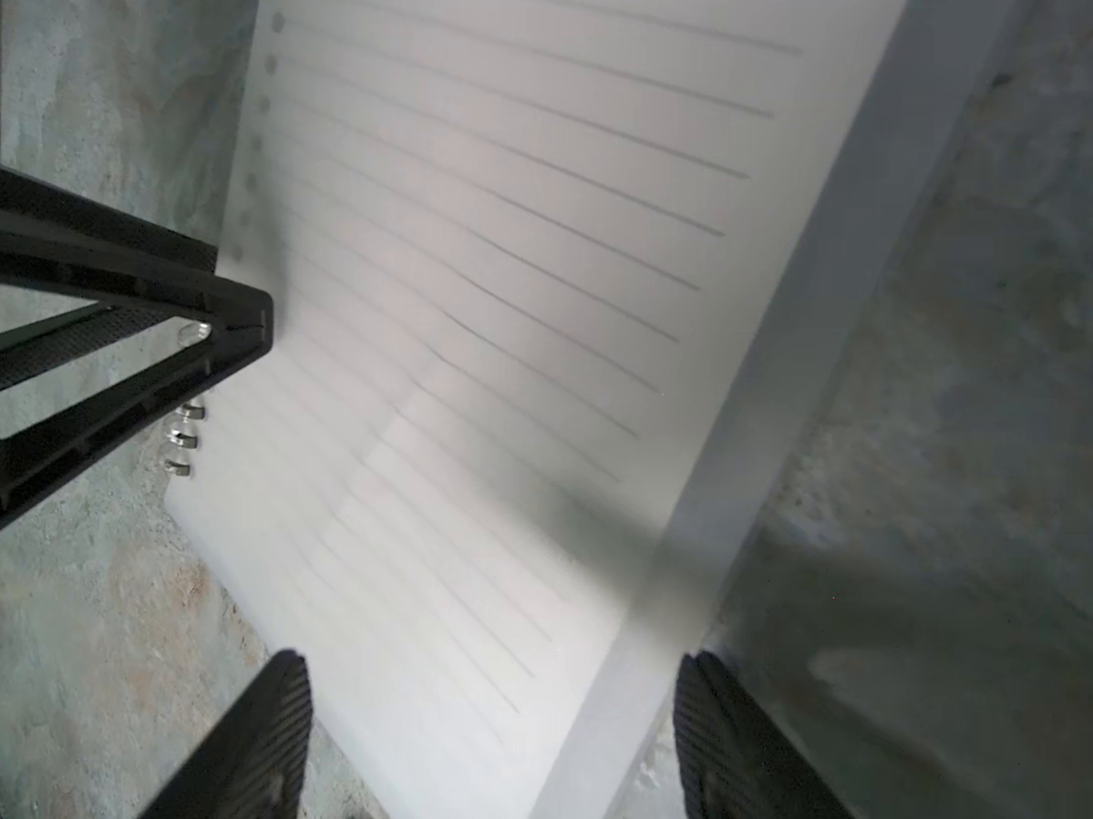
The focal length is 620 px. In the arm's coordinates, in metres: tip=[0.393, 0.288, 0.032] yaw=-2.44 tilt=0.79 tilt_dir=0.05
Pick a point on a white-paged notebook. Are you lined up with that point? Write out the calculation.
White-paged notebook: at (580, 2)
Going straight down, the gripper lands at: (576, 623)
Offset right in the image ~ 0.004 m
Offset up in the image ~ 0.105 m
Image right, in the arm's axes = (cos(yaw), sin(yaw)) = (cos(-2.44), sin(-2.44)) = (-0.764, -0.645)
Image up, in the arm's axes = (-sin(yaw), cos(yaw)) = (0.645, -0.764)
Move = offset right * image right + offset up * image up = 0.004 * (-0.764, -0.645) + 0.105 * (0.645, -0.764) = (0.065, -0.083) m
Target = tip + move = (0.393, 0.288) + (0.065, -0.083) = (0.458, 0.205) m
Distance to move = sqrt(0.065**2 + (-0.083)**2) = 0.105 m
Lined up (within 0.02 m)? 0.105 >= 0.02, so no
